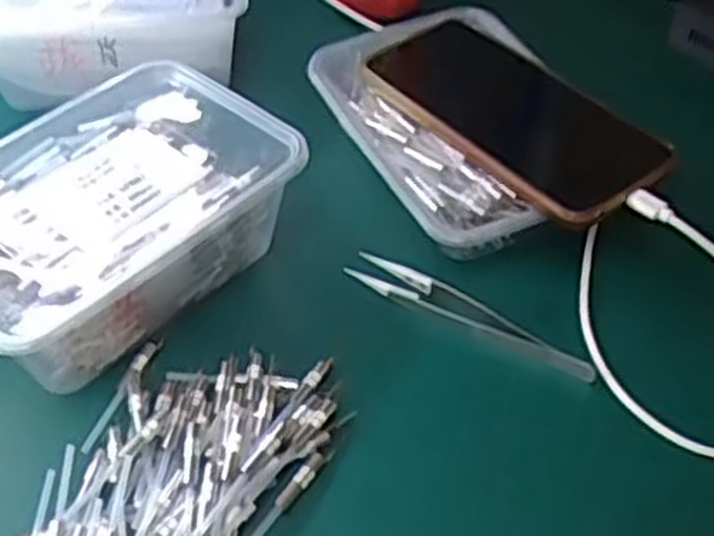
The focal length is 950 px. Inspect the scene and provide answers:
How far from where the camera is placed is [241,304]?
1.501 ft

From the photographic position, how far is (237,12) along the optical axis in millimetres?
537

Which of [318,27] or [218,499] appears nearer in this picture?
[218,499]

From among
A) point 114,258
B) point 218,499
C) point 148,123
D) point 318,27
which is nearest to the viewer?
point 218,499

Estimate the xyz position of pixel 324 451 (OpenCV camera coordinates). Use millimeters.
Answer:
(-14, 77, 396)

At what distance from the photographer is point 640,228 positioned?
17.56 inches

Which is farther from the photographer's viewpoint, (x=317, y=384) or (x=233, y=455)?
(x=317, y=384)

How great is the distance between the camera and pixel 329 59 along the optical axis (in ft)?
1.76

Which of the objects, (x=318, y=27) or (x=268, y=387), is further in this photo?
(x=318, y=27)

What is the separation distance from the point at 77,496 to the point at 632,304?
264mm

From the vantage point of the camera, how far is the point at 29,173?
17.61 inches

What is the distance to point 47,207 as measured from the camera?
1.375ft

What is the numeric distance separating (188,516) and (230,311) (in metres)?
0.12

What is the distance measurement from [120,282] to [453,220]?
0.17 metres

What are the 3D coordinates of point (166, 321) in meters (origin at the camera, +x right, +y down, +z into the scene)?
(-0.090, 0.025, 0.442)

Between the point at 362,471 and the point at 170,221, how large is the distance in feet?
0.44

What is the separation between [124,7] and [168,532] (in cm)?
31.5

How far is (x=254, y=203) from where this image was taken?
427 millimetres

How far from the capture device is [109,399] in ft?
1.35

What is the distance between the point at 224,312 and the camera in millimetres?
452

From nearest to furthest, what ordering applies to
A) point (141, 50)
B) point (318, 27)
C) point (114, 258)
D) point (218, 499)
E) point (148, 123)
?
point (218, 499), point (114, 258), point (148, 123), point (141, 50), point (318, 27)

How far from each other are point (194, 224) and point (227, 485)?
0.11 m

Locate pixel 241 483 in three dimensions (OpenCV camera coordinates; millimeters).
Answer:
(-45, 85, 369)
